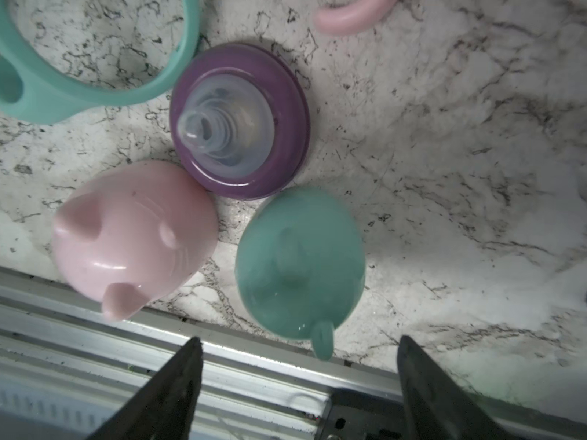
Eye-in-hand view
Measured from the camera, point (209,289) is 0.164 meters away.
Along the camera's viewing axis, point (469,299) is 0.147 meters out.
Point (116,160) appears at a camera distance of 0.143 meters.
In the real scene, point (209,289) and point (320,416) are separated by 0.124 meters, point to point.
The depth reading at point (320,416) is 0.188 meters.
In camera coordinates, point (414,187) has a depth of 0.130 meters.
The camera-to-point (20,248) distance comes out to 0.170 meters.
